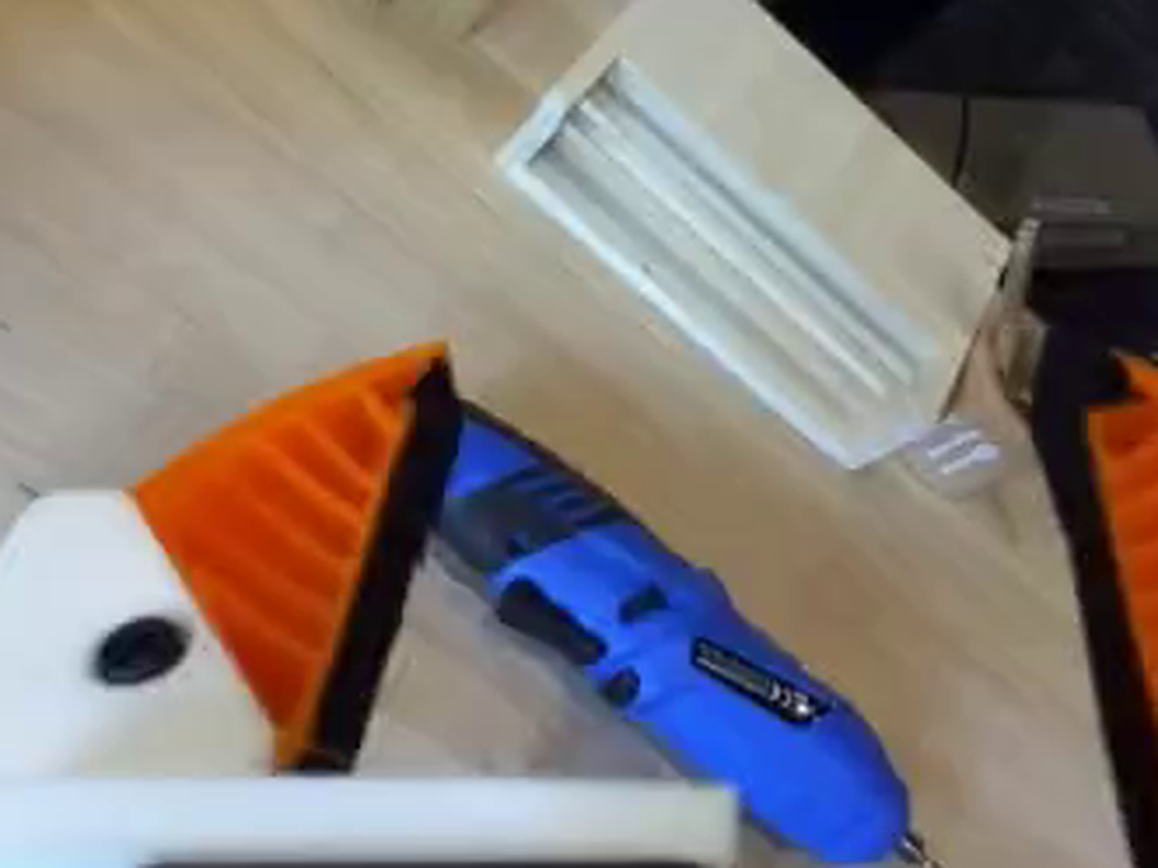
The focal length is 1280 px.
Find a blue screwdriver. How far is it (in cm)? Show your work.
Pixel: (659, 631)
Opposite edges: (633, 722), (731, 603)
Size in the image = sqrt((731 - 633)^2 + (722 - 603)^2) = 154 px
Physical size ≈ 4.6 cm
Depth = focal length * physical size / size in the image = 1280 * 4.6 / 154 = 38.2 cm
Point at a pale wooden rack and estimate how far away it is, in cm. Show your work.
Pixel: (767, 211)
Opposite edges: (589, 51), (956, 385)
Size in the image = sqrt((956 - 589)^2 + (385 - 51)^2) = 496 px
Physical size ≈ 18.5 cm
Depth = focal length * physical size / size in the image = 1280 * 18.5 / 496 = 47.7 cm
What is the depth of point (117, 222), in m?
0.391
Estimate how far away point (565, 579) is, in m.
0.380
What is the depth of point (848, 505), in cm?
49.8
